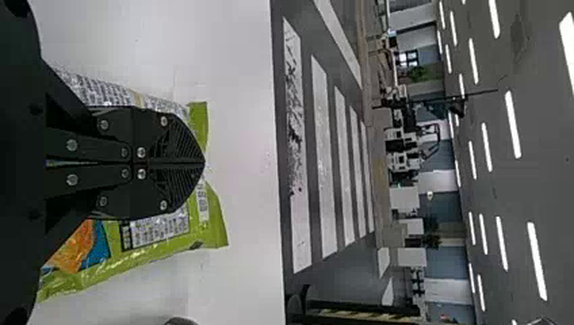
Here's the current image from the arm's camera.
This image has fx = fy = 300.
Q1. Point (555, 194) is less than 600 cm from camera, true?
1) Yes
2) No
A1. 1

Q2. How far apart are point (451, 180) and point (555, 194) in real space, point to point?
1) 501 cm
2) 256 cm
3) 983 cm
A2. 3

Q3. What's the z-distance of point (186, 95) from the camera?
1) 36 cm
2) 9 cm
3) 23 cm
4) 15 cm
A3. 1

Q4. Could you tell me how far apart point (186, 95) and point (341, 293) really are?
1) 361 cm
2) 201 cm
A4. 1

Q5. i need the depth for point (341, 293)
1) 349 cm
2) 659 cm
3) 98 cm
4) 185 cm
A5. 1

